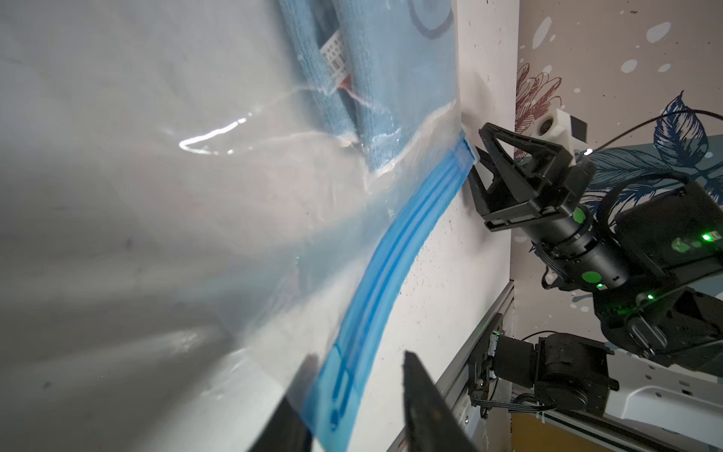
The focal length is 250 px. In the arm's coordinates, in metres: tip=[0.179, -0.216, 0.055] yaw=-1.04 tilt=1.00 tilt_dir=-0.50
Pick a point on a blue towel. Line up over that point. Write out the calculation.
Blue towel: pixel (397, 36)
Going straight down, the gripper lands at: (289, 333)
Gap right in the image ≈ 0.056 m
Gap up in the image ≈ 0.148 m
Image right, in the arm's axes = (cos(yaw), sin(yaw)) = (cos(-1.04), sin(-1.04)) = (0.506, -0.862)
Image up, in the arm's axes = (-sin(yaw), cos(yaw)) = (0.862, 0.506)
Move = gap right * image right + gap up * image up = 0.056 * (0.506, -0.862) + 0.148 * (0.862, 0.506) = (0.156, 0.027) m
New position = tip + move = (0.179, -0.216) + (0.156, 0.027) = (0.335, -0.189) m
Length of the move = sqrt(0.156^2 + 0.027^2) = 0.158 m
Already lined up (within 0.02 m)? 0.158 >= 0.02, so no
